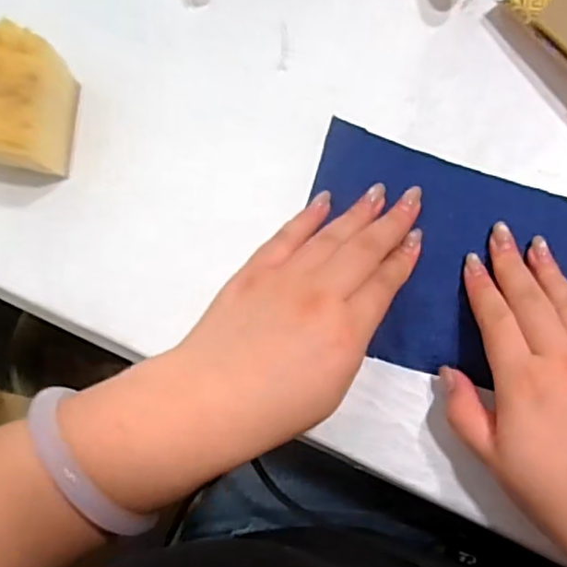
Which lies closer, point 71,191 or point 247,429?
point 247,429

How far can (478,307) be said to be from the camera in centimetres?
33.4

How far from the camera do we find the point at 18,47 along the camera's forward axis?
0.384 m

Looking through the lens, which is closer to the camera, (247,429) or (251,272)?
(247,429)

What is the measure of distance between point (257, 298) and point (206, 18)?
18.9 centimetres

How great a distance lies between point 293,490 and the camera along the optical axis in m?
0.509

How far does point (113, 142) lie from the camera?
41.2cm

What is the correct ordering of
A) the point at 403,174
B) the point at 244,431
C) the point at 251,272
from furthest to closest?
the point at 403,174, the point at 251,272, the point at 244,431

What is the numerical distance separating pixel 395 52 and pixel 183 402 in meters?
0.247

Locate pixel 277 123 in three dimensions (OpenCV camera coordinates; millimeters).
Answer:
(0, -94, 399)

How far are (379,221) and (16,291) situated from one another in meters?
0.223

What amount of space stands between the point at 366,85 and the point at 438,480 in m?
0.243

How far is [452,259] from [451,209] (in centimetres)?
3.1

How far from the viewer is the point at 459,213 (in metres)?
0.370

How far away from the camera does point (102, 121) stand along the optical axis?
0.415 metres

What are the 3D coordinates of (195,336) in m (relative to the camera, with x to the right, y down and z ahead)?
(-0.042, 0.029, 0.324)

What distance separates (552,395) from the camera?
28.5 centimetres

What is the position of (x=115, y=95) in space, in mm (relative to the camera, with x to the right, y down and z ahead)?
(-94, -107, 415)

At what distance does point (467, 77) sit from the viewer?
1.259 feet

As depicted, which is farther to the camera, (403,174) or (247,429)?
(403,174)

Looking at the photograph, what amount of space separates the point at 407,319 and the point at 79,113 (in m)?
0.233

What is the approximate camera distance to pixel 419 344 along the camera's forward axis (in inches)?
14.16

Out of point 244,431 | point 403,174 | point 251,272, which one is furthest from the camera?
point 403,174
